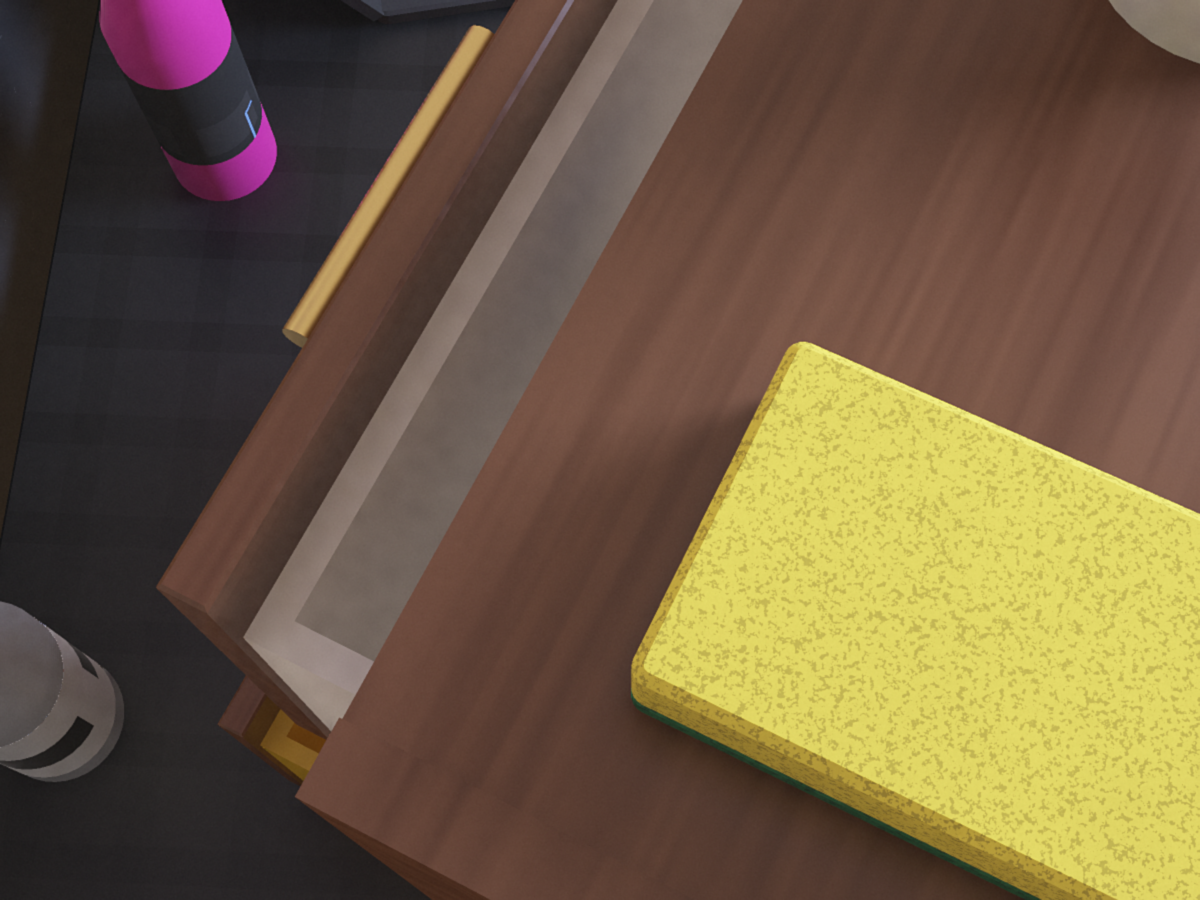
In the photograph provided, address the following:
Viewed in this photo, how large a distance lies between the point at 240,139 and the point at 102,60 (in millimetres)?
139

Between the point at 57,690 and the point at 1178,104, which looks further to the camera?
the point at 57,690

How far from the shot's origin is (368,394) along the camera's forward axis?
356 mm

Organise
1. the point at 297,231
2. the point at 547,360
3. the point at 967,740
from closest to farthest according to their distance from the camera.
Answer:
the point at 967,740, the point at 547,360, the point at 297,231

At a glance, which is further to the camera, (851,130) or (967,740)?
(851,130)

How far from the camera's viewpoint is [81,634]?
2.755ft

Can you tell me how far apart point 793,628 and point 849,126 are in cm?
11.7

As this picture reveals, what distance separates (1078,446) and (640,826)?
11.0 cm

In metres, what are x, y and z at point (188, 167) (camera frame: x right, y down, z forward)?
(-0.225, -0.155, 0.893)

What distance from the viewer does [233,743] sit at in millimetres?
819

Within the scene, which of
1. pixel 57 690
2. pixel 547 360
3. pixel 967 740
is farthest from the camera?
pixel 57 690

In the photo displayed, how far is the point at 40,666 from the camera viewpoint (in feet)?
2.347

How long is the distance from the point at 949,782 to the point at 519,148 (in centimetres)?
18.6

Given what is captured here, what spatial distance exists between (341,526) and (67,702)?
441 mm

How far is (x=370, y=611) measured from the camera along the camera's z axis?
0.405 meters

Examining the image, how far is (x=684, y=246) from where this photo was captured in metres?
0.327

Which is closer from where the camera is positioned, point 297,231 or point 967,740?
point 967,740

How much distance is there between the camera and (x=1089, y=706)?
0.880 feet

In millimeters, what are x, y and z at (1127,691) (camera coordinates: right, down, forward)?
(87, 40, 269)

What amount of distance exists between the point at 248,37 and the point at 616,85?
0.616 metres

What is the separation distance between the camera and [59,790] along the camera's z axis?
31.99 inches

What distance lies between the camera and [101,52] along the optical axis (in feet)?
3.150

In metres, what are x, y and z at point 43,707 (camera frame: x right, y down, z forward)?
(-0.246, 0.114, 0.721)
